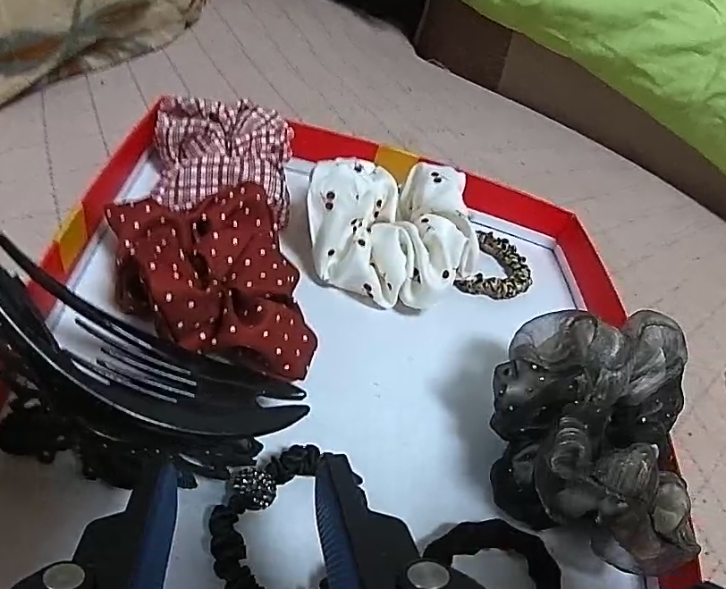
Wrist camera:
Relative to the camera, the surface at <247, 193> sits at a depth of 22.3 cm.
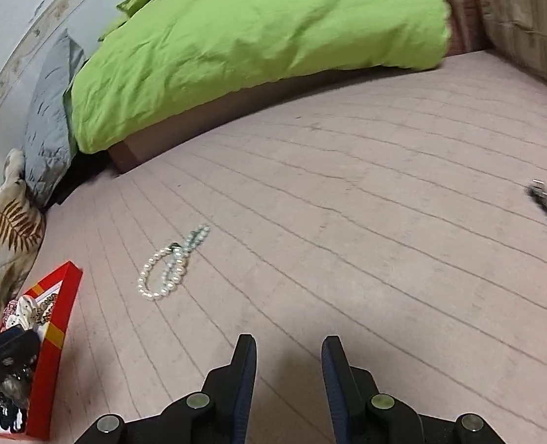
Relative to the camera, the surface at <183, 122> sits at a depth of 56.1 cm.
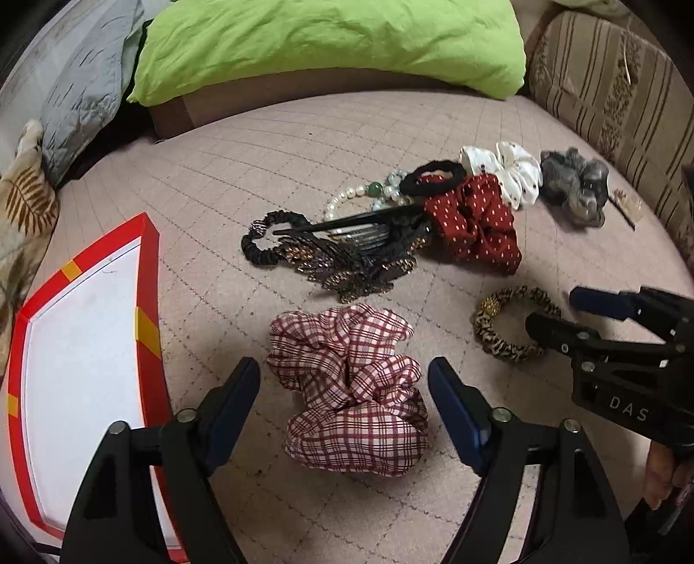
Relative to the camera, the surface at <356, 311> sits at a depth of 12.9 cm.
